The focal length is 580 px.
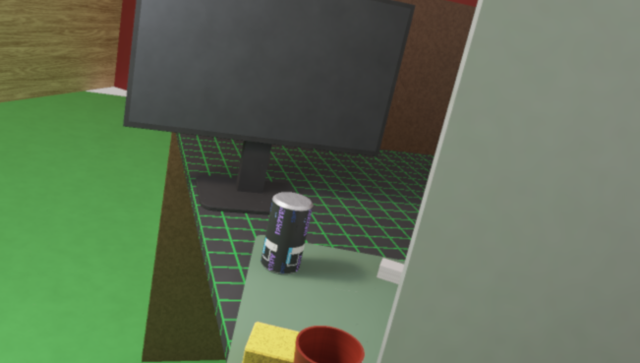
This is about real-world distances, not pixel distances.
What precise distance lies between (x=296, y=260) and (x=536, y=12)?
0.630 meters

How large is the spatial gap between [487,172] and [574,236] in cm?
7.9

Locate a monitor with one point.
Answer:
(260, 66)

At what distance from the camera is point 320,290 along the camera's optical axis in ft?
3.023

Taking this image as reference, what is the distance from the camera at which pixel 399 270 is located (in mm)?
994

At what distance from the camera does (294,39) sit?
1.125 metres

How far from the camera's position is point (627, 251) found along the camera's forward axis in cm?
41.4

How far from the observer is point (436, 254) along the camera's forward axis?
0.459 meters

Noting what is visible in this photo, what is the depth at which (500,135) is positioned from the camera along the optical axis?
16.54 inches

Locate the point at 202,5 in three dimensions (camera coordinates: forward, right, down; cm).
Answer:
(105.6, -21.7, -32.3)

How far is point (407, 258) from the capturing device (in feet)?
1.564

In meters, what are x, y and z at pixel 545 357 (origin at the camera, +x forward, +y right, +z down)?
(0.453, 0.177, 0.138)

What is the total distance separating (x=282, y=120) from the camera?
118.1 centimetres

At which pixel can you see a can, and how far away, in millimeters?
(286, 233), 915 millimeters

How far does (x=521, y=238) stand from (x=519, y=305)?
0.181ft
